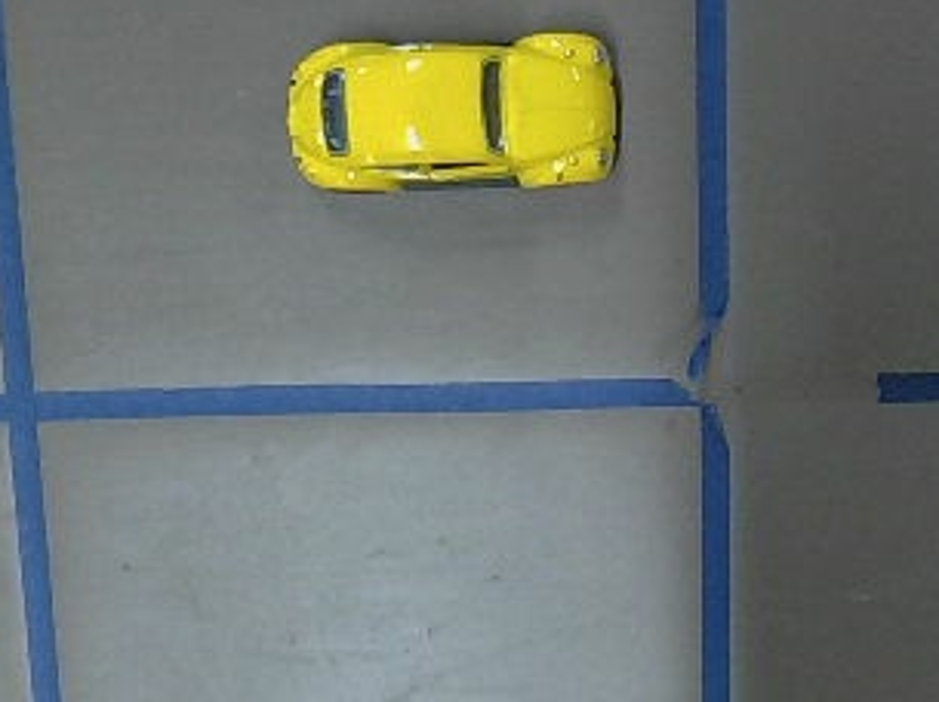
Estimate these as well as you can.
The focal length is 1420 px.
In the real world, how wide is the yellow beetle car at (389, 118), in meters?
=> 0.042 meters
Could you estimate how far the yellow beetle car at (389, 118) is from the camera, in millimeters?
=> 443 millimeters
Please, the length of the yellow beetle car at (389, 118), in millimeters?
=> 105 millimeters
